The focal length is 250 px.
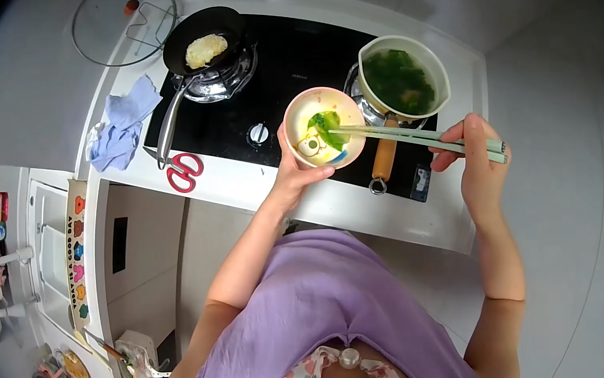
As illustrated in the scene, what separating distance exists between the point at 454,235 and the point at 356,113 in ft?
1.401

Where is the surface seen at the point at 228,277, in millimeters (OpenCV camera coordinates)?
(-116, 135, 356)

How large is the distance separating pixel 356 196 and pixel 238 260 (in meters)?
0.301

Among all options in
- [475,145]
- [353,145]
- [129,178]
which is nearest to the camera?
[475,145]

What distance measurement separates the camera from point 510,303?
22.5 centimetres

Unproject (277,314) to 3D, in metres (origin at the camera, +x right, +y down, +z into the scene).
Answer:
(-0.029, 0.137, 0.246)

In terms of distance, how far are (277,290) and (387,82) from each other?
440 millimetres

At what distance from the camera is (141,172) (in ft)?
1.743

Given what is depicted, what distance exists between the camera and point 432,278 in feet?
2.177

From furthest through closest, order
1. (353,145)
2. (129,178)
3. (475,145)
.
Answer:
(129,178)
(353,145)
(475,145)

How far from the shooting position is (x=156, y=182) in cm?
53.4

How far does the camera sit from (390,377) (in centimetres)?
13.8

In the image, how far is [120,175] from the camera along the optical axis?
530 millimetres

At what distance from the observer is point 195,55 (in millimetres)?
482

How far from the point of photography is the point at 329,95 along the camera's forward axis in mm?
337

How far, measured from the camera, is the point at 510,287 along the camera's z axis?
9.03 inches

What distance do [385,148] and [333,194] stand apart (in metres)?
0.188

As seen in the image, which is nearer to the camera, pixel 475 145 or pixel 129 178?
pixel 475 145

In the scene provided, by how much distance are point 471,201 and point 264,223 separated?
27.7 centimetres

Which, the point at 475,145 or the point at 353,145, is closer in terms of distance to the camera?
the point at 475,145

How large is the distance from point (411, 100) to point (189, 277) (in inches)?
54.35

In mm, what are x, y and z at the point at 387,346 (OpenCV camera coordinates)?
(82, 151, 191)
